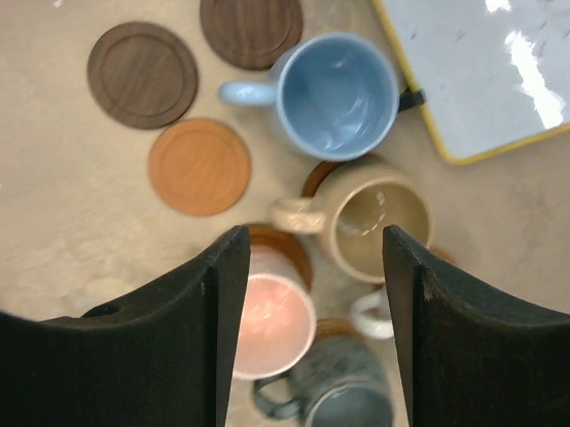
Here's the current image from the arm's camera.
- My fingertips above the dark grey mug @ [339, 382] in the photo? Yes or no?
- Yes.
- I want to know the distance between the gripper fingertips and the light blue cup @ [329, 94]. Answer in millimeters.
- The gap is 251 mm.
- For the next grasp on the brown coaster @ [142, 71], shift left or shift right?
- For the brown coaster @ [142, 71], it's left.
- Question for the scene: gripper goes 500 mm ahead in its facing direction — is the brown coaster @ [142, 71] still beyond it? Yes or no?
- No.
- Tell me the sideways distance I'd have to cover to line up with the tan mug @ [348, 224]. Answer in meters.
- About 0.029 m right.
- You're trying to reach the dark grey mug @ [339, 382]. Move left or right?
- Should be right.
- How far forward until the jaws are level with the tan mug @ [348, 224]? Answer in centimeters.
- 14.1 cm along the approach axis.
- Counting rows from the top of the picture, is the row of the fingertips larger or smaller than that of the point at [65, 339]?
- The row number is smaller for the fingertips.
